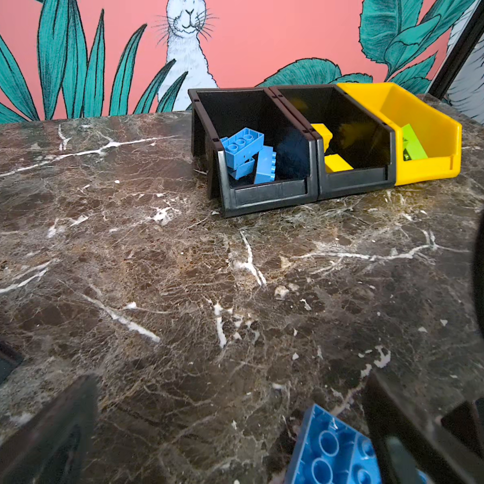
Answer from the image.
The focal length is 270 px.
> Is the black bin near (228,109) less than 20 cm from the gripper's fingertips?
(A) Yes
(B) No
(B)
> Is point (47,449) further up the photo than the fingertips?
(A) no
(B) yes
(A)
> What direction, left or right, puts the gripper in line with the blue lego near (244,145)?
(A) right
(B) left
(A)
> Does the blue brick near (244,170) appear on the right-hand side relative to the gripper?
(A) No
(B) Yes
(B)
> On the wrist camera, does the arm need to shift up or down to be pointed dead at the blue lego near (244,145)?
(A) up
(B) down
(A)
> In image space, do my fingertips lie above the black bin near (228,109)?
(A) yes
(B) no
(B)
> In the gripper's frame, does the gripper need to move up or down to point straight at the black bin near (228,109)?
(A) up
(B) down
(A)
